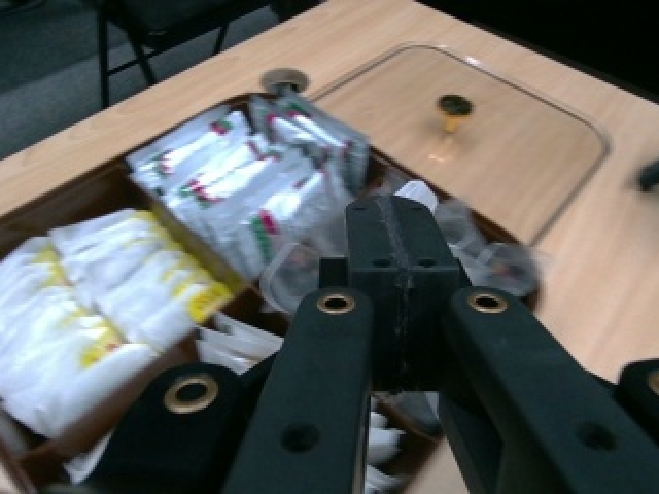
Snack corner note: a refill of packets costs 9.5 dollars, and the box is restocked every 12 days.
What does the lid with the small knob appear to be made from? It seems to be made of clear plastic or glass.
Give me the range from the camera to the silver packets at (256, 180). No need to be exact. Maybe 11 inches.
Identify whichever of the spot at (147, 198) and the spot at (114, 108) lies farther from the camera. The farther one is the spot at (114, 108).
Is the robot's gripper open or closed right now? It looks closed.
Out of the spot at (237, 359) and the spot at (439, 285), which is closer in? I'd say the spot at (439, 285).
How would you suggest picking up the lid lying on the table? Lift it gently by its knob.
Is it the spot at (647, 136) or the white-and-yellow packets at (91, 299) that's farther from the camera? The farther one is the spot at (647, 136).
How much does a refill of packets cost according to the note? A refill of packets costs 9.5 dollars.
